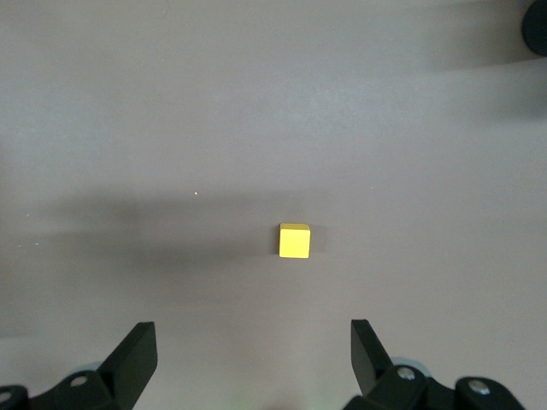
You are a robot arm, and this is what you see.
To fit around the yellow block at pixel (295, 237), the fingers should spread 0.05 m.
